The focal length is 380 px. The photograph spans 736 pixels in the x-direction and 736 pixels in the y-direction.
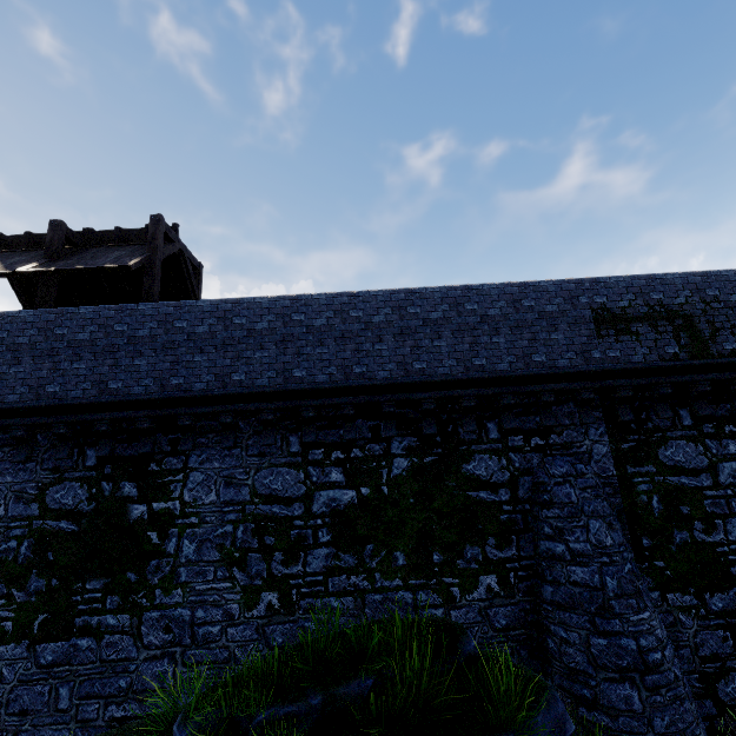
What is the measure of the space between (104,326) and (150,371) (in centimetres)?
178

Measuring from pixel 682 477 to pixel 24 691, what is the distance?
15.7 m

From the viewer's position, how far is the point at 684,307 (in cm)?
981

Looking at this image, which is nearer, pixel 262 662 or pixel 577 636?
pixel 262 662

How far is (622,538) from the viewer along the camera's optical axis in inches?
323

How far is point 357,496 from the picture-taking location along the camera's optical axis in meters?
9.12

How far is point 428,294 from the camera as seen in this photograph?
9.90 m

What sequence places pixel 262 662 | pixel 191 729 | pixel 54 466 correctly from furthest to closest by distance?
pixel 54 466 → pixel 262 662 → pixel 191 729

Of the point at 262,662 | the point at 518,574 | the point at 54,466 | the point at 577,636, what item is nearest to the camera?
the point at 262,662

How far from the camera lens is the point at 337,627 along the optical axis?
5.59m

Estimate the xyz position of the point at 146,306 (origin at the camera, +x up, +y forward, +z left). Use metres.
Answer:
(1.59, 9.82, 5.74)

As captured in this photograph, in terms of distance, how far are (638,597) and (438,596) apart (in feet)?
13.2

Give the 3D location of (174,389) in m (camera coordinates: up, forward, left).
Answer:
(-0.52, 9.27, 4.73)

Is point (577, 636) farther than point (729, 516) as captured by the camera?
No

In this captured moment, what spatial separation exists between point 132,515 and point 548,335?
438 inches

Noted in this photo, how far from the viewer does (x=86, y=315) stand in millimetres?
9757

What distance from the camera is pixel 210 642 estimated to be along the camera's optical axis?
836 centimetres

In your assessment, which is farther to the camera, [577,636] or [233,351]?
[233,351]

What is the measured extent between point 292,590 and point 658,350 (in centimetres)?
1069

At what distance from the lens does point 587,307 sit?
9804 mm

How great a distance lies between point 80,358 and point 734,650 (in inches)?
656

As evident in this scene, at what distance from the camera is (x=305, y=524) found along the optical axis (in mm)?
8965

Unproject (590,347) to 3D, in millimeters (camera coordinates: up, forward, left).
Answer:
(513, 9533, -5657)
